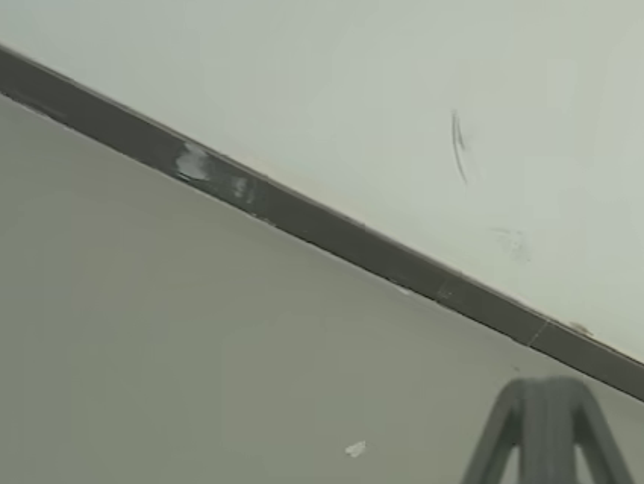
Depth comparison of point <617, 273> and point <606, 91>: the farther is point <617, 273>.
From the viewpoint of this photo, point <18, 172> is 67.2 cm away.
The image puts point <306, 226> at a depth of 72.3 cm.
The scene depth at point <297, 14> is 60.1 cm.
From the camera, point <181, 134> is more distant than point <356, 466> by 14.9 cm.
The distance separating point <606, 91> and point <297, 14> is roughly 24.1 cm.
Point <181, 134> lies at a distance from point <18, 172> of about 12.8 cm.
